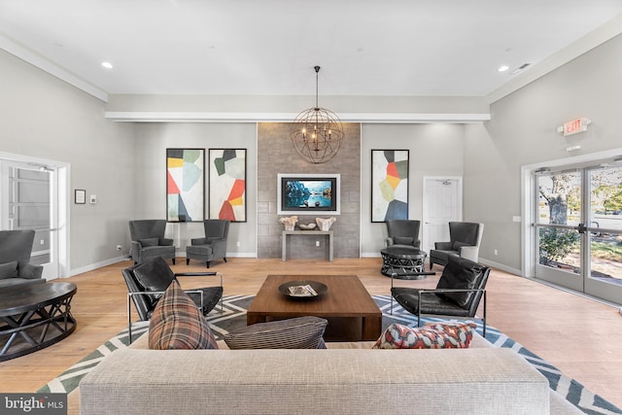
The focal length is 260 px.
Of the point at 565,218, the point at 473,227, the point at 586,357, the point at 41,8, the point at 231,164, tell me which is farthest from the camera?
the point at 231,164

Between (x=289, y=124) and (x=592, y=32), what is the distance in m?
5.07

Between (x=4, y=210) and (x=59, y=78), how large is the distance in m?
2.29

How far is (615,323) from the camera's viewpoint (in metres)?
2.95

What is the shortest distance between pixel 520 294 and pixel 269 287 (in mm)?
3684

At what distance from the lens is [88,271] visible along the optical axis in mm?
5016

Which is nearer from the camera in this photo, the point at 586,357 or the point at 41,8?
the point at 586,357

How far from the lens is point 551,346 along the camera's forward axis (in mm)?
2490

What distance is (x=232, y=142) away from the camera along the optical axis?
638 cm

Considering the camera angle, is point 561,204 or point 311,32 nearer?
point 311,32

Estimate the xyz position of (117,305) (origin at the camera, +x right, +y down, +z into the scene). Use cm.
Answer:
(-250, 127, 341)

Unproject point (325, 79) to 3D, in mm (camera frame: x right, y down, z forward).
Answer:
(251, -2289, 4719)

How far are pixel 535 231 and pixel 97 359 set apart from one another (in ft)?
20.9

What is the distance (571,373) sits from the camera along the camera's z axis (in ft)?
6.88

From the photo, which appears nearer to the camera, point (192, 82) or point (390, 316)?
point (390, 316)

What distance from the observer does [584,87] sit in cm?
371

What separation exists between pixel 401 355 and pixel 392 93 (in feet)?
17.8

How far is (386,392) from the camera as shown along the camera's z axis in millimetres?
749

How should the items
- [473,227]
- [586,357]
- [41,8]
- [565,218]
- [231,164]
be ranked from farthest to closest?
[231,164] > [473,227] > [565,218] > [41,8] > [586,357]

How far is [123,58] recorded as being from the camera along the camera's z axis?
413 cm

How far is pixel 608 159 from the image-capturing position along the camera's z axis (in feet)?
11.6

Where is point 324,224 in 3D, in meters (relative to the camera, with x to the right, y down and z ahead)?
(0.30, 0.40, 6.09)

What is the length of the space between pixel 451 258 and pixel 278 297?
1882 millimetres
